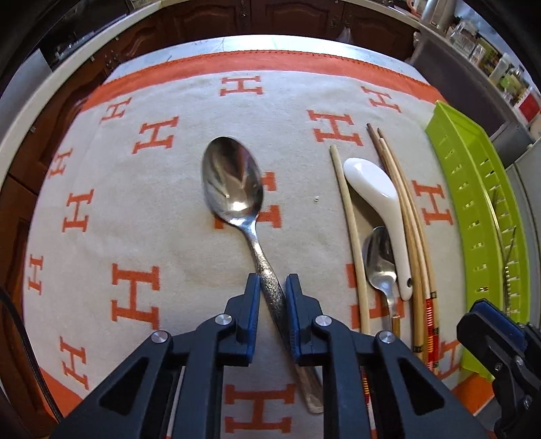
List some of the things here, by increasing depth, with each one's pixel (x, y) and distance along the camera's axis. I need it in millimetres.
1. wooden chopstick: [418, 307]; 118 mm
2. wooden chopstick: [432, 310]; 118 mm
3. wooden chopstick: [362, 294]; 126 mm
4. small metal spoon: [381, 273]; 130 mm
5. white ceramic spoon: [370, 182]; 138 mm
6. large metal spoon: [233, 187]; 142 mm

